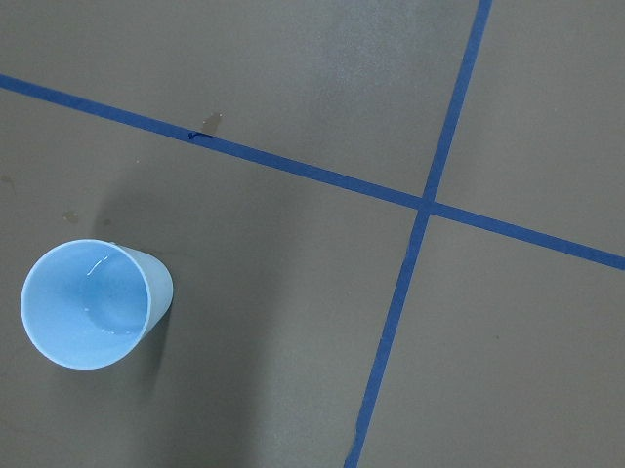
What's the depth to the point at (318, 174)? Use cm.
approx. 34.8 cm
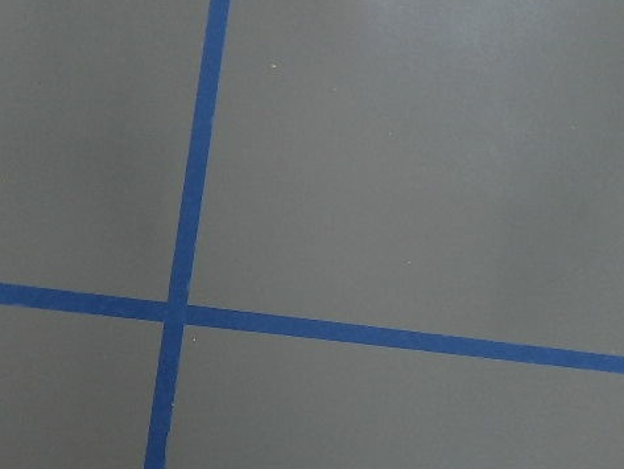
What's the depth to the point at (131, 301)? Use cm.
approx. 30.8 cm
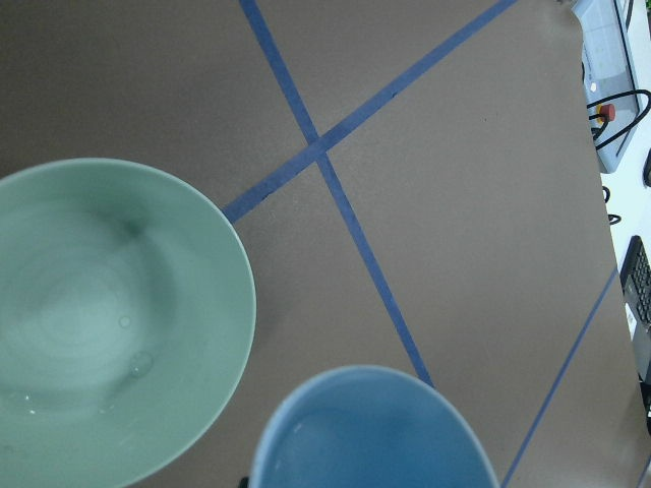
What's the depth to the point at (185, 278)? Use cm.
approx. 21.7 cm
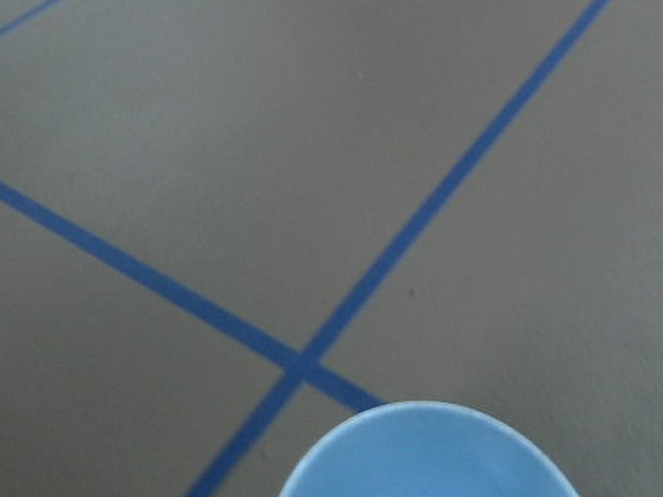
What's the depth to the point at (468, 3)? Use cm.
approx. 47.0 cm
